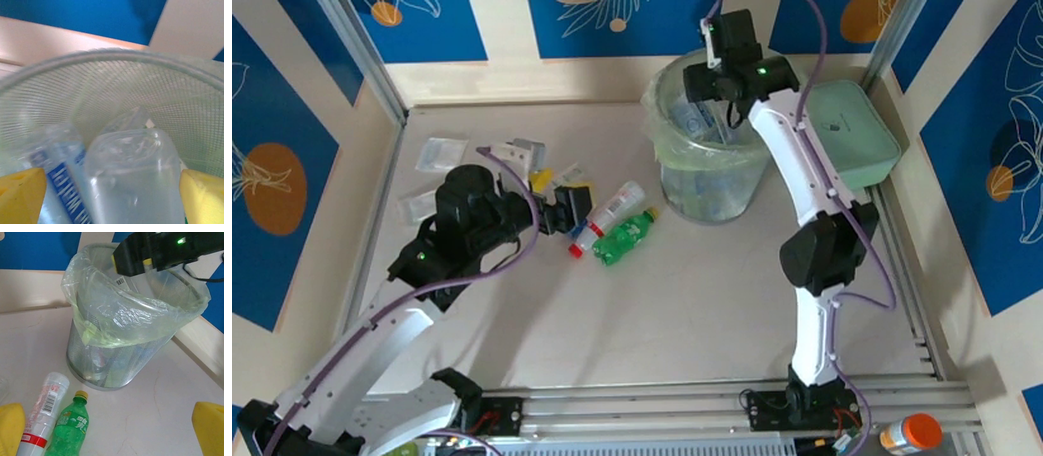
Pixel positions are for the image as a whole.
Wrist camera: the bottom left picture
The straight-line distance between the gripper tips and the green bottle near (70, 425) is 27.3cm.
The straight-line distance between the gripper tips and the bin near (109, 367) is 31.0cm.
